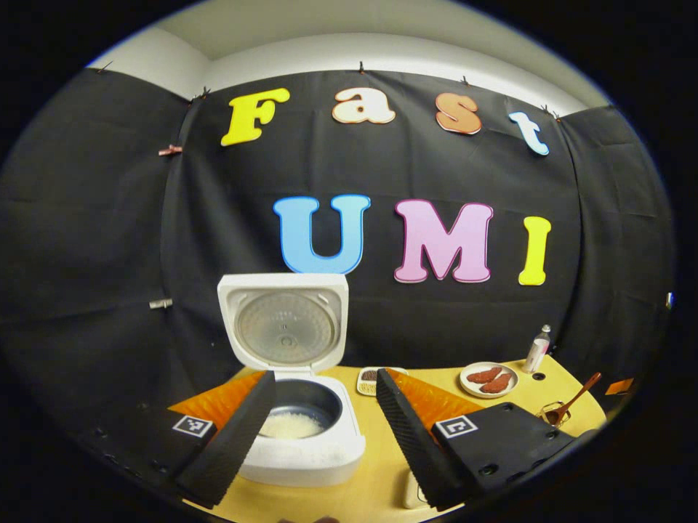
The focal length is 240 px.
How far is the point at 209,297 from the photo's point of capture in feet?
2.493

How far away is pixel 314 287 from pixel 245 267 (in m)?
0.484

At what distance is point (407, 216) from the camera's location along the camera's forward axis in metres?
0.738

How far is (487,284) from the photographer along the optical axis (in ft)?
2.389

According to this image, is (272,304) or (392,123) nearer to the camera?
(272,304)

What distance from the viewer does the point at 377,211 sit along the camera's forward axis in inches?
29.47

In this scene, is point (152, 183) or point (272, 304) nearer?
point (272, 304)

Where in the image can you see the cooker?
[300, 447]

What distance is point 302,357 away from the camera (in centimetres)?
44.5

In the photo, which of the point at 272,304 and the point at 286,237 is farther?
the point at 286,237

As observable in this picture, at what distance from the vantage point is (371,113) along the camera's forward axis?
27.93 inches

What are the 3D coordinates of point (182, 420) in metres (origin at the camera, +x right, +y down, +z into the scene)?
(-0.065, 0.073, 0.053)

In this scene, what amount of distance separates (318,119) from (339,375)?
105.1 cm

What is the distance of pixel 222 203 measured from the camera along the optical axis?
0.758 metres

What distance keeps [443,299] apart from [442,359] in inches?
10.70

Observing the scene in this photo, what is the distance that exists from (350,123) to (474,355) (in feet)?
3.627

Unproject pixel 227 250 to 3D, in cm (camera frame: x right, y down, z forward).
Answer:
(-43.5, -4.5, 75.2)

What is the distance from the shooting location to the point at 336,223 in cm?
75.4
